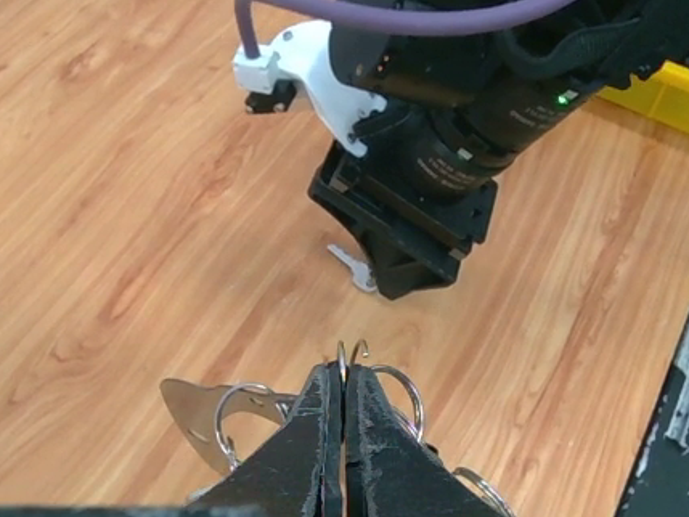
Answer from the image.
Input: Is point [150, 482] nearer to the point the photo was taken from than point [322, 407]? (Y/N)
Output: N
Input: Checking: how far is point [307, 100] from my camera right now, in mm?
Output: 369 mm
Input: Does point [341, 196] lie beyond 800 mm of the camera? (Y/N)
Output: N
Input: How far back from the lens is point [328, 447], in mm?
Output: 97 mm
